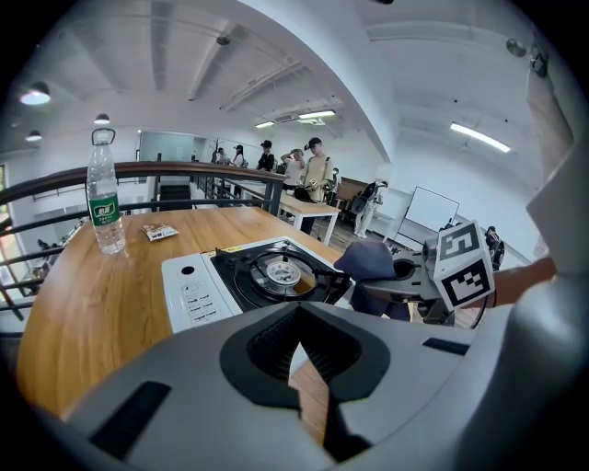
How far does the surface at (389, 118) lie from the point of view of this shot?
A. 384 cm
B. 199 cm
-> B.
What depth would a depth sensor at the camera report for the surface at (418, 228)?
A. 584 cm
B. 296 cm
-> B.
Which object has the greater depth, the surface at (294, 211) or the surface at (384, 307)?
A. the surface at (384, 307)
B. the surface at (294, 211)
-> B.
Depth reading at the surface at (209, 135)?
A. 795 cm
B. 395 cm
-> B.
Which is closest to the camera between the surface at (345, 216) and the surface at (209, 173)?
A. the surface at (345, 216)
B. the surface at (209, 173)
-> B.
How far does the surface at (209, 135) sit from the surface at (384, 307)?
A. 418 cm
B. 618 cm
-> B.
